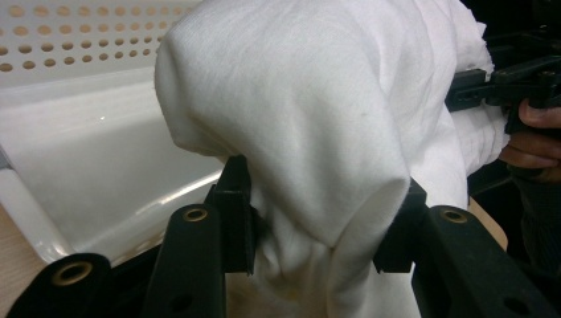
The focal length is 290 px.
Who's farther from the camera here, the point at x=471, y=27 or the point at x=426, y=114?

The point at x=471, y=27.

What's the distance from my viewpoint to the point at x=525, y=175 in inches?

About 9.1 inches.

Give the depth of the basket floor at x=99, y=159 relative to the camera. In inches, please.

About 9.5 inches.

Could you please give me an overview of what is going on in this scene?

A piece of white cloth hangs between the dark jaws of a gripper in the foreground. A white plastic basket is behind it on the left. On the right, a person's hand is holding another dark device that is also at the cloth.

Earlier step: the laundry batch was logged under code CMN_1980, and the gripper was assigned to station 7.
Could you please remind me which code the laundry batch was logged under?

The laundry batch was logged under code CMN_1980.

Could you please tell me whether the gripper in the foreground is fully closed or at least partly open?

At least partly open

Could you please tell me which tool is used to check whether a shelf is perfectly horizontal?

A spirit level

The point at x=269, y=200 is how far from the camera in inches?

About 3.3 inches.

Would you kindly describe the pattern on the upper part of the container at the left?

It has rows of small round holes.

